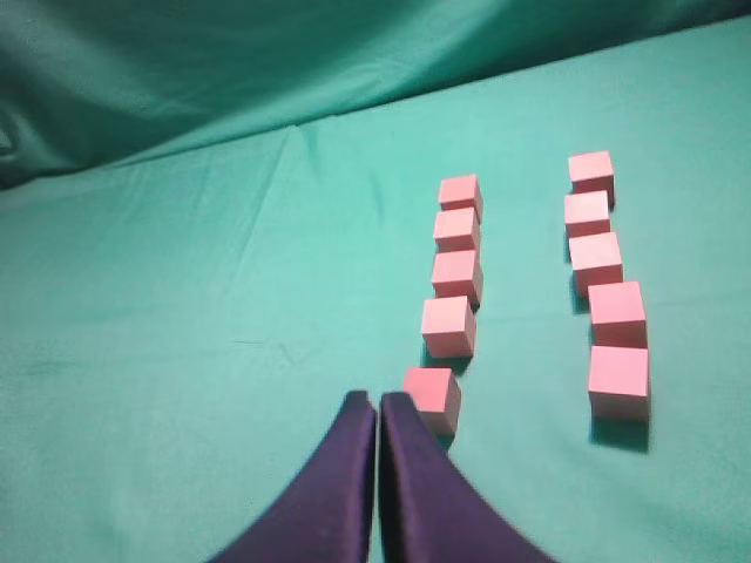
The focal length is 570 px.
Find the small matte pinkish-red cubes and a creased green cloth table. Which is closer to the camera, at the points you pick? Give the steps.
Small matte pinkish-red cubes: pixel (452, 326), depth ≈ 38.2 cm
Creased green cloth table: pixel (176, 353), depth ≈ 49.5 cm
Comparison: 38.2 < 49.5
Closer: small matte pinkish-red cubes
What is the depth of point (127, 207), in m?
0.739
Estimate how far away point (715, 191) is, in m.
0.424
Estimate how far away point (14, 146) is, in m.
0.891
